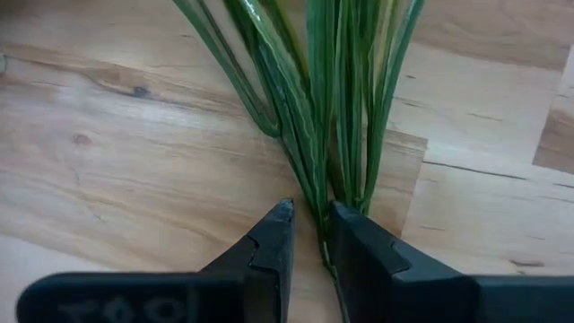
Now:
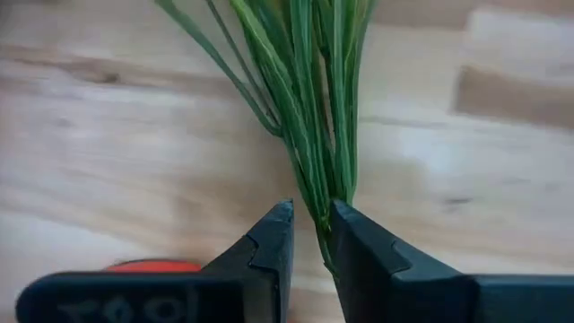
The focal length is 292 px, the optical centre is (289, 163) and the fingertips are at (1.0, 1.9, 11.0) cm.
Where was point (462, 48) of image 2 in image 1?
[556, 91]
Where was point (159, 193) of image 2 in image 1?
[169, 225]
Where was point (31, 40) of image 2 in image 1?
[47, 41]
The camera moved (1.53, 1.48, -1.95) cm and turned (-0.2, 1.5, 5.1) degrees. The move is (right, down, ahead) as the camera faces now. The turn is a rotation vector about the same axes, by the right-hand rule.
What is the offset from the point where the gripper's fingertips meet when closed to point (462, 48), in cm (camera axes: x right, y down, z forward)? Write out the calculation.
In image 1: (556, 91)
Lens distortion: small
Without the rotation = (556, 91) rotated by (0.2, -1.5, -5.1) degrees = (535, 69)
Disparity in x = 535 - 462 = 73 px
Pixels from centre = 535 - 289 = 246 px
Depth = (focal length * move right - pixels from centre * move ahead) / disparity = (292 * 1.53 - 246 * (-1.95)) / 73 = (446.76 - (-479.7)) / 73 = 926.46 / 73 = 12.7 cm
Right of the camera: about 7.7 cm
Down from the camera: about -5.1 cm
From the fingertips = (right, down, depth) - fingertips = (7.7, -5.1, 12.7) - (1.0, 1.9, 11.0) = (6.7, -7.0, 1.7) cm
Between the fingers? no
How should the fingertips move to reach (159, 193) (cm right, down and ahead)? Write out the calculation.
In image 1: (169, 225)
Lens distortion: small
Without the rotation = (169, 225) rotated by (0.2, -1.5, -5.1) degrees = (166, 235)
Disparity in y = 235 - 193 = 42 px
Pixels from centre = 235 - 163 = 72 px
Depth = (focal length * move down - pixels from centre * move ahead) / disparity = (292 * 1.48 - 72 * (-1.95)) / 42 = (432.16 - (-140.4)) / 42 = 572.56 / 42 = 13.6 cm
Right of the camera = (x - centre x) * depth / focal length = (159 - 289) * 13.6 / 292 = -6.1 cm
Down from the camera = (y - centre y) * depth / focal length = (193 - 163) * 13.6 / 292 = 1.4 cm
From the fingertips = (right, down, depth) - fingertips = (-6.1, 1.4, 13.6) - (1.0, 1.9, 11.0) = (-7.1, -0.5, 2.6) cm
Between the fingers? no
